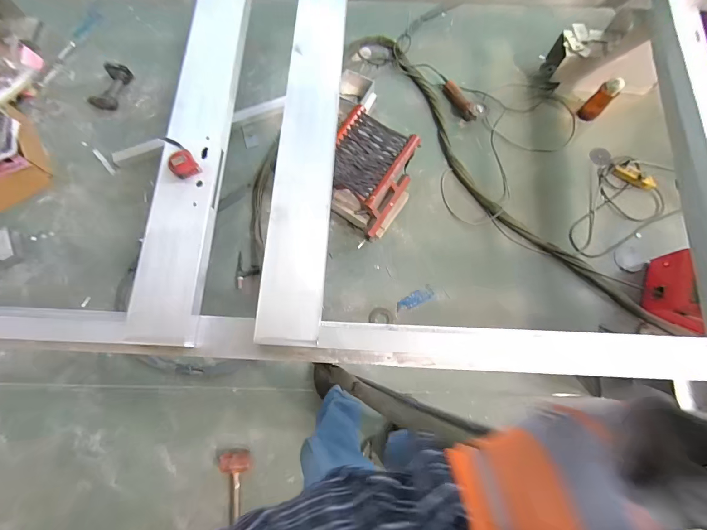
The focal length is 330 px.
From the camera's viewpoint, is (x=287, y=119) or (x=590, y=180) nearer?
(x=287, y=119)

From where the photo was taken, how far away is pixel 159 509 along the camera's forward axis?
3.787 ft

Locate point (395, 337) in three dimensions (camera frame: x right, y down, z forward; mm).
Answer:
(102, 175, 802)

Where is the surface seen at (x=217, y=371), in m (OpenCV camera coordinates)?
(-0.530, 0.415, 1.292)

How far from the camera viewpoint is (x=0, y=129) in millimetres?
1478

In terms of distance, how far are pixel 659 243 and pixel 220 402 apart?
1.84 m

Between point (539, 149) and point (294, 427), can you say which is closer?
point (294, 427)

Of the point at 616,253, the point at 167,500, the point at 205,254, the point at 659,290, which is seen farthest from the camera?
the point at 616,253

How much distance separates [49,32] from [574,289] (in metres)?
2.88

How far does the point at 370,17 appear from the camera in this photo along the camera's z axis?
5.948ft

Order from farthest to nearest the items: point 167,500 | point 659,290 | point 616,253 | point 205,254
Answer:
point 616,253 → point 659,290 → point 167,500 → point 205,254

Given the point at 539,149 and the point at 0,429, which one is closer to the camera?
the point at 0,429

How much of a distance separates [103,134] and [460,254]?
5.715 feet

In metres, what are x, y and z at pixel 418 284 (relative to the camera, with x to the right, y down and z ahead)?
(0.271, 0.080, 1.381)

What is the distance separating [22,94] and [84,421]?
60.30 inches

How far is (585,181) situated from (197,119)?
160.6 cm

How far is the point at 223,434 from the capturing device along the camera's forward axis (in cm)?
126.4

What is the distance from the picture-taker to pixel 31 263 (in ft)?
4.58

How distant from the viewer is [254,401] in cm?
126.9

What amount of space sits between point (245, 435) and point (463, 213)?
1.29 meters

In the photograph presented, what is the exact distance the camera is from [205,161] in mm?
893

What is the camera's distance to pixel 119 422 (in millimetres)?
1235

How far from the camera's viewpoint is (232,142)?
1572 mm
